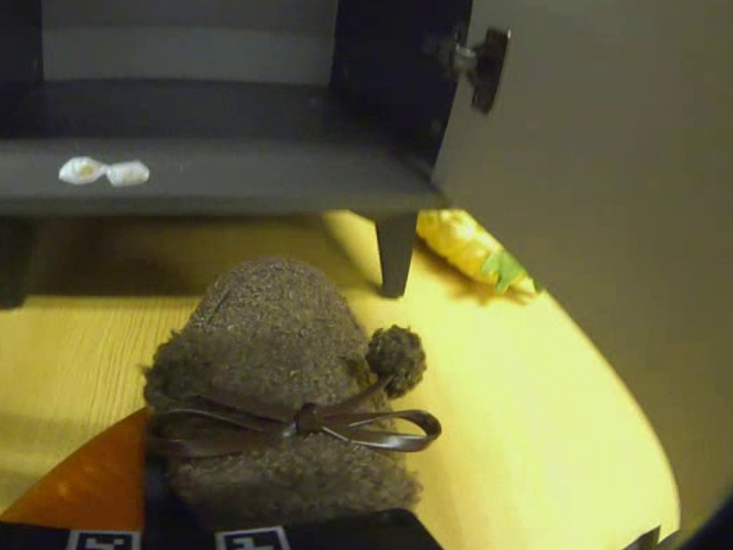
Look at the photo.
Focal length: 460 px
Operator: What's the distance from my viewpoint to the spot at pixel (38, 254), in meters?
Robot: 0.309 meters.
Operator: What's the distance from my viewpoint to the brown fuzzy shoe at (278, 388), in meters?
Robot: 0.124 meters.
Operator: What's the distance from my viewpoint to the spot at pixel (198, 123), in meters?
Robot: 0.328 meters.
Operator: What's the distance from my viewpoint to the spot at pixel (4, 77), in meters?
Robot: 0.242 meters.
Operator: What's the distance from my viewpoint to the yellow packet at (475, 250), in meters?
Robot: 0.412 meters.
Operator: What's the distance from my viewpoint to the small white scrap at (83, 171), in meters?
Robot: 0.220 meters.
